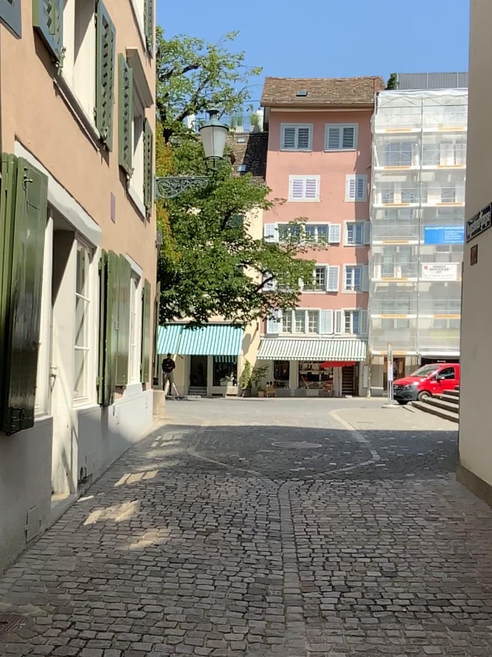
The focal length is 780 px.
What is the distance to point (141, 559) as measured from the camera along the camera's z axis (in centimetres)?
471

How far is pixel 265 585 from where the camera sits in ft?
14.1

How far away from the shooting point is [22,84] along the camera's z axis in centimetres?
502

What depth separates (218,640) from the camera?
3.52 meters

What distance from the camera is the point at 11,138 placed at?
183 inches

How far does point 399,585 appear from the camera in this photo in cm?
434

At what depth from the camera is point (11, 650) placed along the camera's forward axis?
3287 mm
